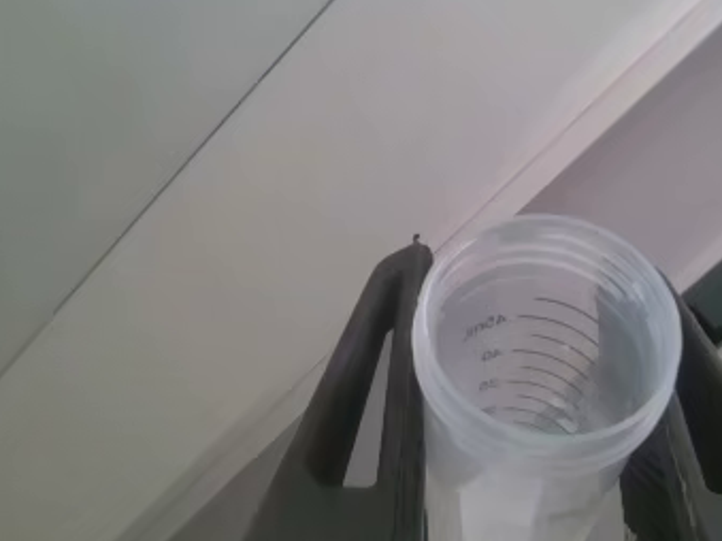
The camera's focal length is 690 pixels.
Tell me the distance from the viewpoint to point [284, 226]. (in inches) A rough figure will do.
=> Approximately 25 in.
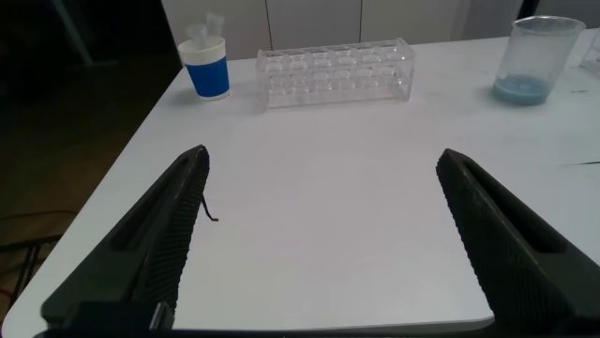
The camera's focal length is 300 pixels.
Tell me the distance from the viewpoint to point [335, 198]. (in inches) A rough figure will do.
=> Approximately 13 in.
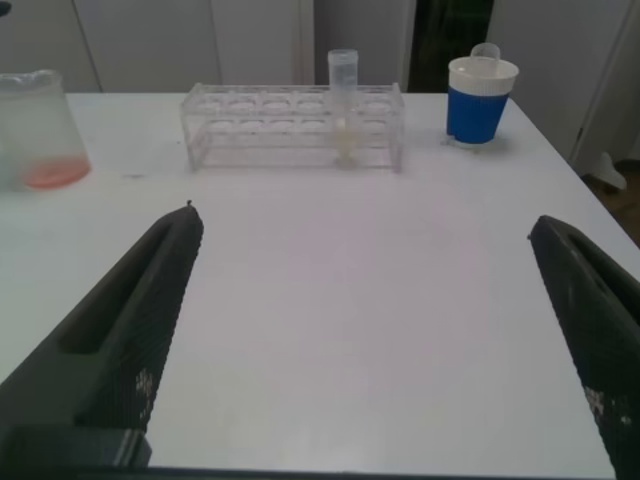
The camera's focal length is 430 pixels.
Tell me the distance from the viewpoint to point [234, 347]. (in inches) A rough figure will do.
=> Approximately 12 in.
